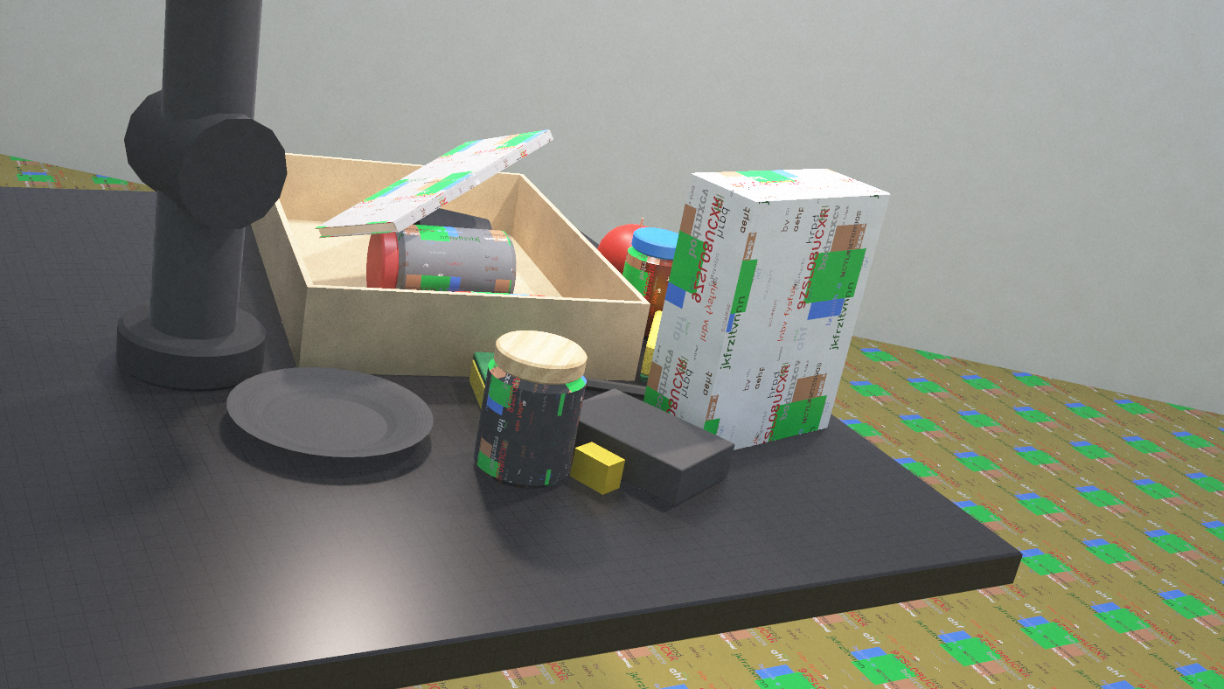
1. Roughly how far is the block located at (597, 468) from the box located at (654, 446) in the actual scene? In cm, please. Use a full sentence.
In the real scene, the block located at (597, 468) and the box located at (654, 446) are separated by 5.1 centimeters, point to point.
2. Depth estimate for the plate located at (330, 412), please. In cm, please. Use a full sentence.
The distance from the camera to the plate located at (330, 412) is 99.4 centimeters.
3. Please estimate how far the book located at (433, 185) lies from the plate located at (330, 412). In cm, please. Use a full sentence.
A string stretched from the book located at (433, 185) to the plate located at (330, 412) would measure 30.6 centimeters.
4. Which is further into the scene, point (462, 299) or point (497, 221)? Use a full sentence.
Between point (462, 299) and point (497, 221), the greater distance from the camera belongs to point (497, 221).
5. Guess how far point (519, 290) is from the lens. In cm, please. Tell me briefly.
The depth of point (519, 290) is 133.4 centimeters.
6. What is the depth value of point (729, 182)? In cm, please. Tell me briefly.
The distance between the lens and point (729, 182) is 100.6 centimeters.
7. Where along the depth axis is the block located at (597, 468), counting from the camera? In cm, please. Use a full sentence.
The camera depth at the block located at (597, 468) is 95.9 centimeters.
